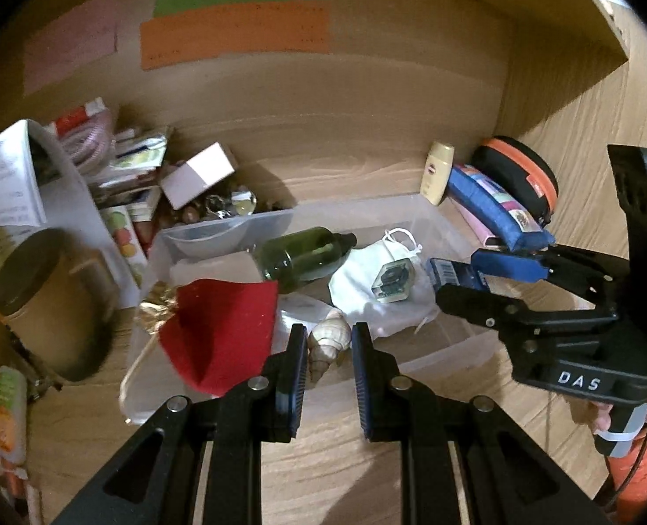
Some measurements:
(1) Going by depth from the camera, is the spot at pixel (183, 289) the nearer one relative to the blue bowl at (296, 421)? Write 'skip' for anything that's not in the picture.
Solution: skip
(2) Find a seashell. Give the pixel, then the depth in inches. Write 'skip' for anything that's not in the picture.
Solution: (327, 344), 4.6 in
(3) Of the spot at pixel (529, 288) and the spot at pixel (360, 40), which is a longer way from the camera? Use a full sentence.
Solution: Of the spot at pixel (529, 288) and the spot at pixel (360, 40), the more remote from the camera is the spot at pixel (529, 288).
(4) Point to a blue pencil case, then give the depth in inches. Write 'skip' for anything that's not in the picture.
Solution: (494, 208), 11.7 in
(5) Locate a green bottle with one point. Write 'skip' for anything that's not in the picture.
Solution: (300, 257)
